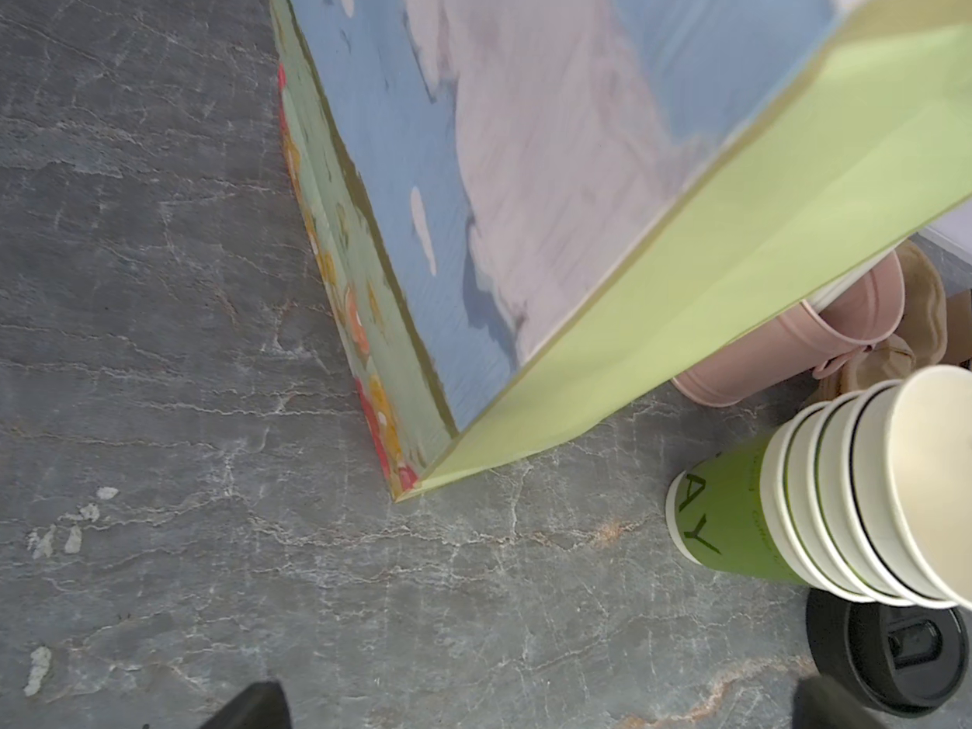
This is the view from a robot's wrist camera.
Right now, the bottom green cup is 9 inches from the gripper tips.
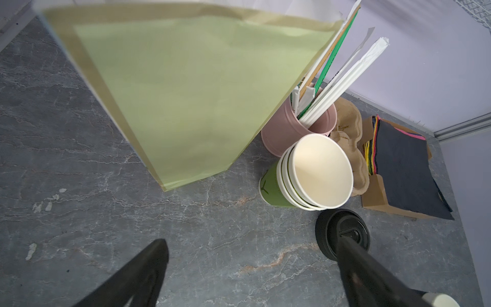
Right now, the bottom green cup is 8 inches from the gripper tips.
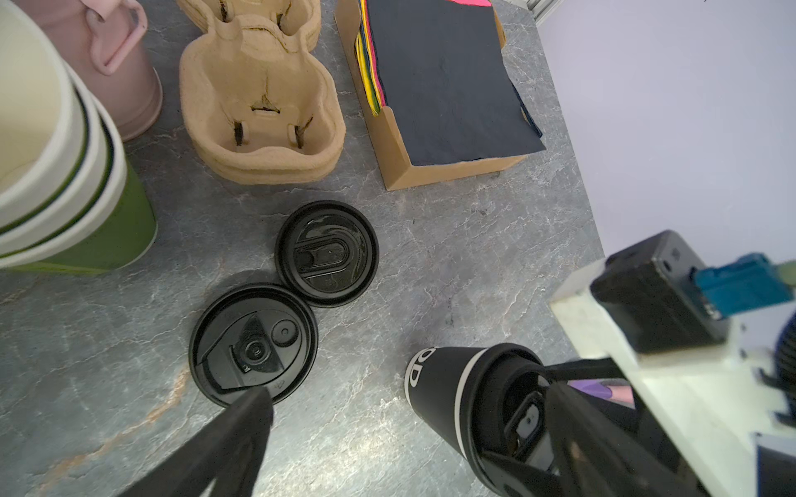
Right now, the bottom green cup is 7 inches from the gripper tips.
